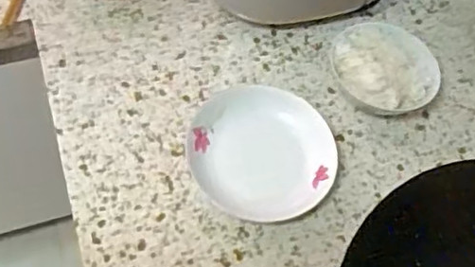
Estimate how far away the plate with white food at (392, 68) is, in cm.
76.4
